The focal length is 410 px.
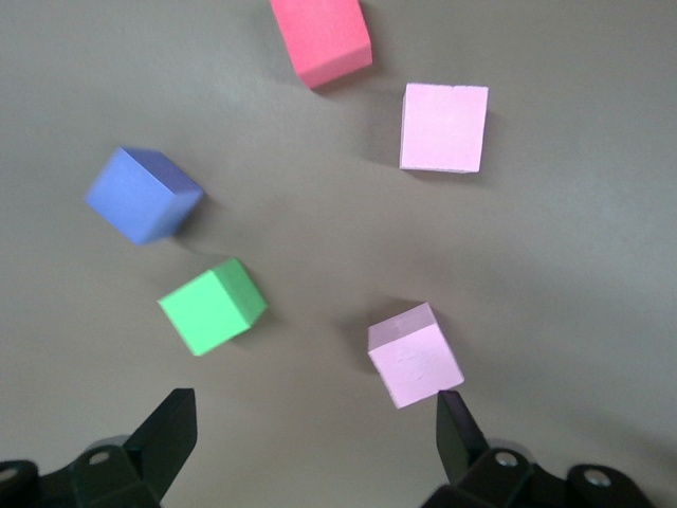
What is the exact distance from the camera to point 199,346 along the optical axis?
0.366 m

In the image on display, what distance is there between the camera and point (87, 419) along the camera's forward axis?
46.7 centimetres

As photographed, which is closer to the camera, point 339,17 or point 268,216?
point 339,17

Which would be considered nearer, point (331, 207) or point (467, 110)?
point (467, 110)

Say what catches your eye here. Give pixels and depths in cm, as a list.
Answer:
- green cube (213, 305): 35.8 cm

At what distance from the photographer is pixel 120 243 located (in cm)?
41.9

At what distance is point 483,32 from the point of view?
349 mm

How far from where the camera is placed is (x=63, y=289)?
0.436 metres

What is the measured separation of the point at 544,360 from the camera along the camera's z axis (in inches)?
15.91

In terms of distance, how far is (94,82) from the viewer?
1.271 ft

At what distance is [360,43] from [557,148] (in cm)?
19.8

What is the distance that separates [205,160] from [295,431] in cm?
29.9

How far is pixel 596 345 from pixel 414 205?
0.225m

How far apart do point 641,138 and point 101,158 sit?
0.502 metres

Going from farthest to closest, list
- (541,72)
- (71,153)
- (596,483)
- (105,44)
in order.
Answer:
(71,153), (105,44), (541,72), (596,483)

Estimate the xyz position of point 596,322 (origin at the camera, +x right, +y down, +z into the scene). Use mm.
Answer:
(245, 61, 392)

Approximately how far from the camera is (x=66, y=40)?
15.03 inches

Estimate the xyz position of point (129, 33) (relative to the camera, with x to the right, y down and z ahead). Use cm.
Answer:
(-19.6, -20.8, 37.6)
